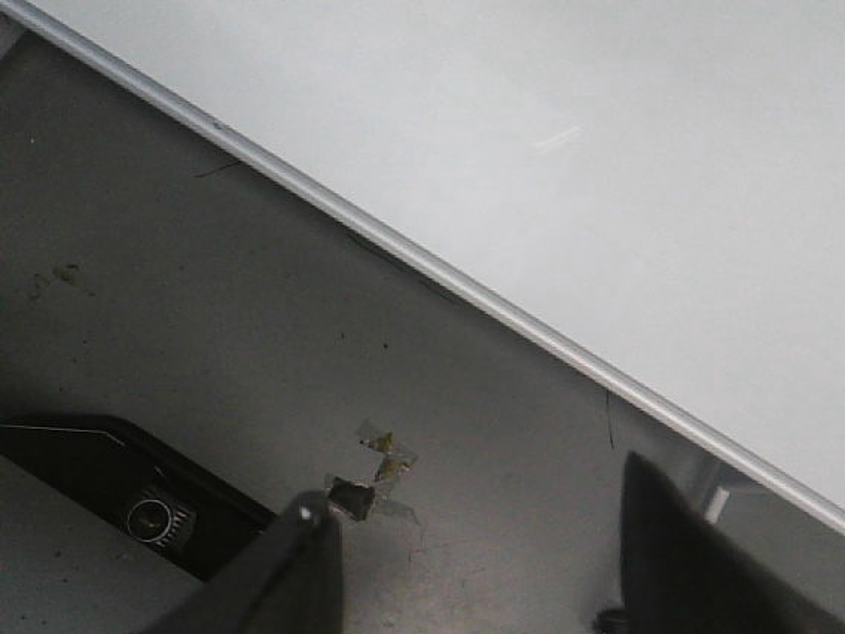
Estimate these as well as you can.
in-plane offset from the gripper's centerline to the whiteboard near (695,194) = 103 mm right, 12 mm up
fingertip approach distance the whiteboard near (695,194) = 262 mm
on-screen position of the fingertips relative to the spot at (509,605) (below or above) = above
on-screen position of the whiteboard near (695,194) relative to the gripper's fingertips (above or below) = above
